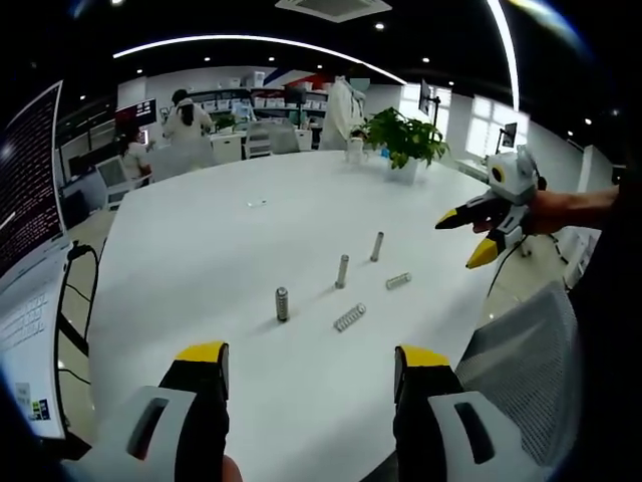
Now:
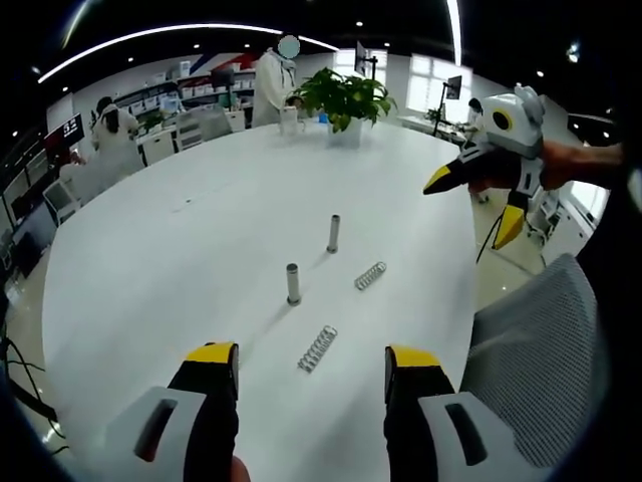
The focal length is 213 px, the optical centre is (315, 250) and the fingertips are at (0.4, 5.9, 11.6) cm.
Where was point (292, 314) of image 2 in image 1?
[335, 294]
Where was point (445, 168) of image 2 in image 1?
[454, 210]
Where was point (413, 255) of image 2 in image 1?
[435, 275]
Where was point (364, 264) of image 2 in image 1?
[396, 271]
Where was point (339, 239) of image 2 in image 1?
[380, 251]
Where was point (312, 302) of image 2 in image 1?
[352, 289]
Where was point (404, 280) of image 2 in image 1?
[423, 290]
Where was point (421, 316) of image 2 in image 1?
[430, 317]
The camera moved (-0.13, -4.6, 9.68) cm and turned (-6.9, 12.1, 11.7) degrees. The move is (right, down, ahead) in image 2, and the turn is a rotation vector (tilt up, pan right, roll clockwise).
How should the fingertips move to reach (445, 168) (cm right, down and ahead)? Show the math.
Match in image 1: (454, 210)
Lens distortion: too large to triangulate
Depth ≈ 22.1 cm
Right of the camera ≈ 16.7 cm
Down from the camera ≈ -10.5 cm
Offset = (right, down, depth) - fingertips = (16.7, -10.5, 22.1) - (0.4, 5.9, 11.6) = (16.3, -16.4, 10.5) cm
Would the fingertips close on that exact spot? no
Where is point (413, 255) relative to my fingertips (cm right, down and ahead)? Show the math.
Match in image 1: (435, 275)
Lens distortion: too large to triangulate
Depth ≈ 31.4 cm
Right of the camera ≈ 15.6 cm
Down from the camera ≈ 0.8 cm
Offset = (right, down, depth) - fingertips = (15.6, 0.8, 31.4) - (0.4, 5.9, 11.6) = (15.2, -5.1, 19.8) cm
Would the fingertips close on that exact spot? no
